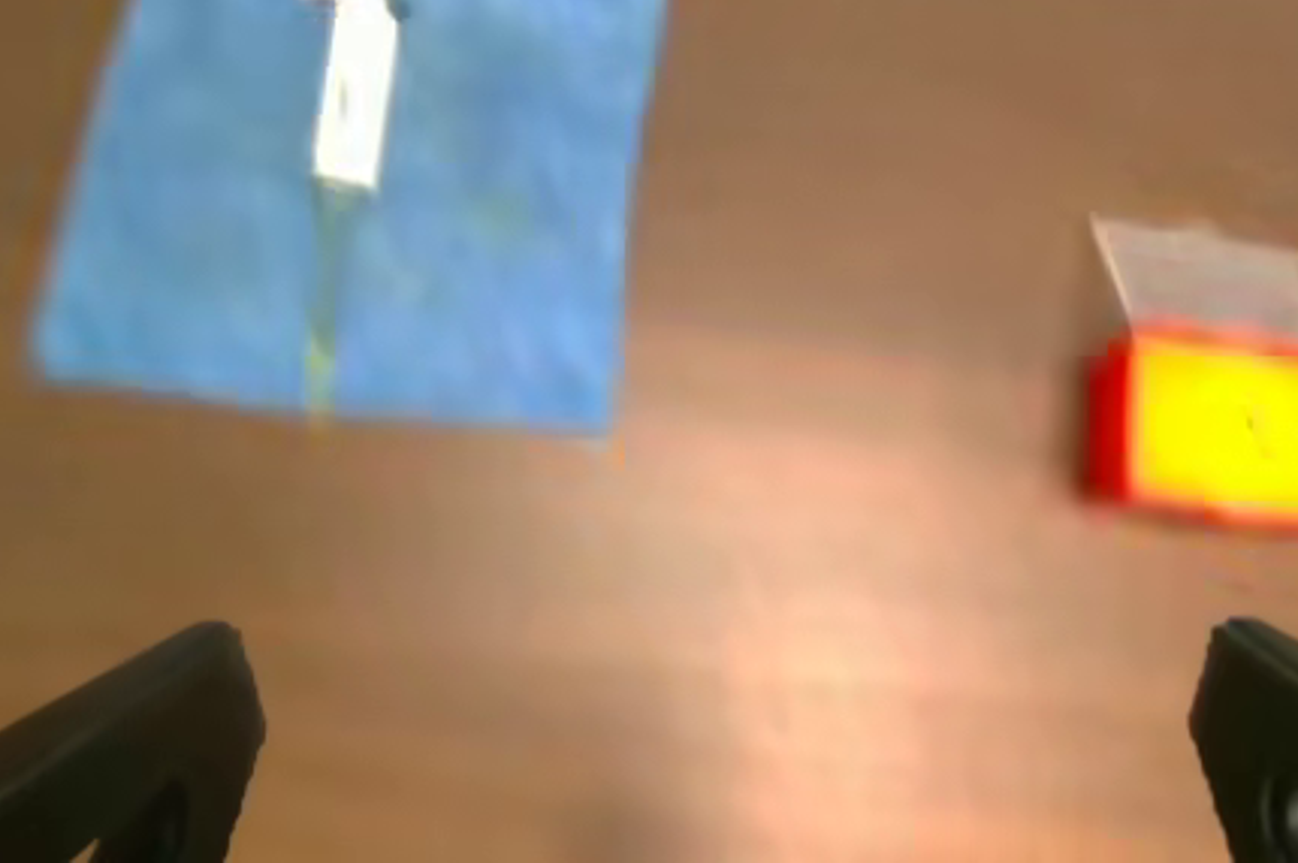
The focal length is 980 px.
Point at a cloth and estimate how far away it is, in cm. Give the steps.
Location: (481, 170)
Edge pixels: (90, 117), (635, 187)
Span in pixels = sqrt((635 - 90)^2 + (187 - 117)^2) = 549 px
Physical span ≈ 29.4 cm
Distance = focal length * physical span / span in pixels = 980 * 29.4 / 549 = 52.5 cm
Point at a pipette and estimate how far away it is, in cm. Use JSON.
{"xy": [354, 70], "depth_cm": 51.8}
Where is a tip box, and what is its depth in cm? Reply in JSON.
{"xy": [1230, 429], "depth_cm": 46.6}
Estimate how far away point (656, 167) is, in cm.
54.2
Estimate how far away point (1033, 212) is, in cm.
55.4
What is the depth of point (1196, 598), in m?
0.500
